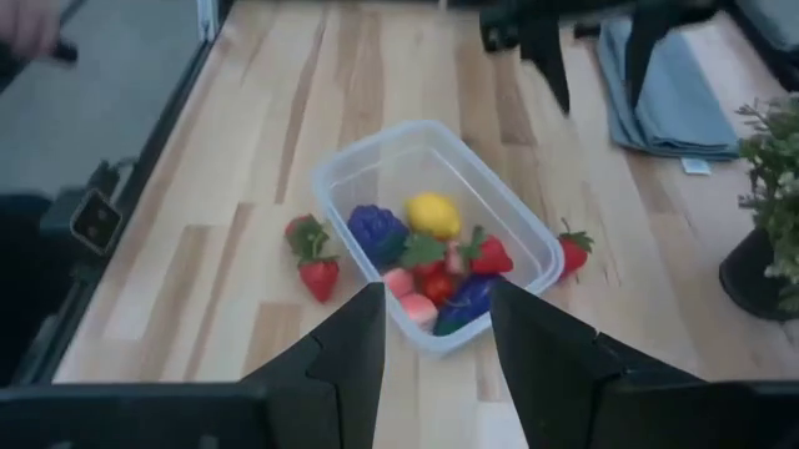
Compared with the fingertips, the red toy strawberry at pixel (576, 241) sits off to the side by 5.4 inches right.
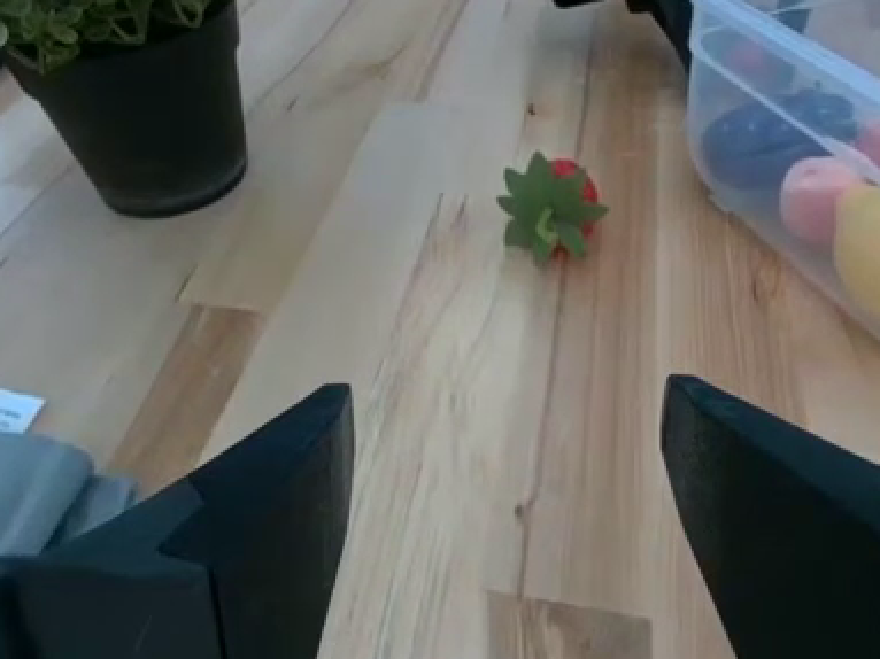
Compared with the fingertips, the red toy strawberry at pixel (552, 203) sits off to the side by 1.2 inches right.
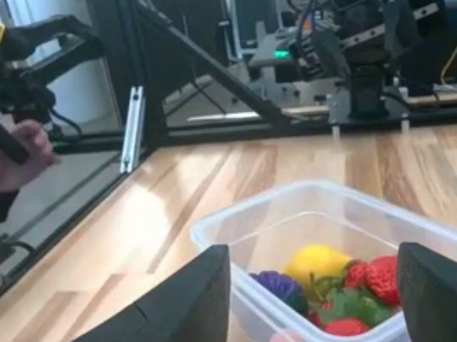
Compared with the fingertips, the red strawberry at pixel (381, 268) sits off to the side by 2.4 inches right.
